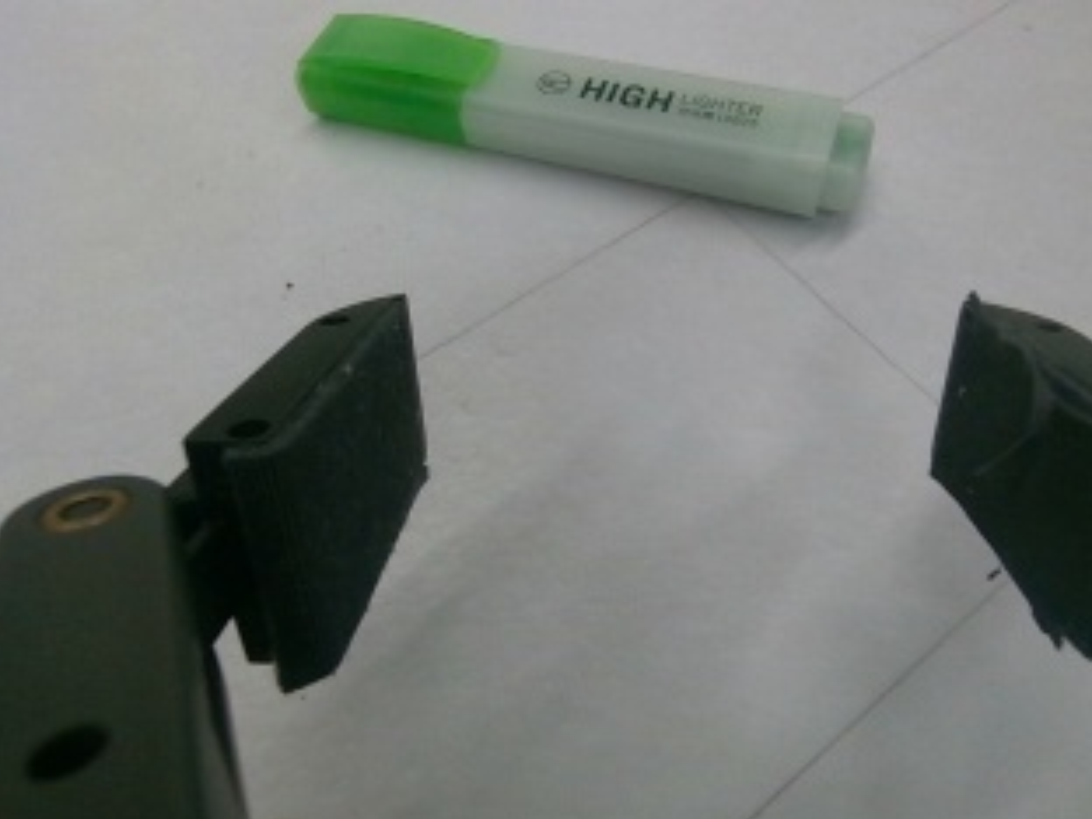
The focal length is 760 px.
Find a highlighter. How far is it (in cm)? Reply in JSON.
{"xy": [768, 148], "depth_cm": 14.4}
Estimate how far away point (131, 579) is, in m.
0.06
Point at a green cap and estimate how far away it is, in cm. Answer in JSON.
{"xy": [390, 68], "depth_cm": 15.7}
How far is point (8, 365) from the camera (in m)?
0.14
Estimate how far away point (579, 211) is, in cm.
15.7
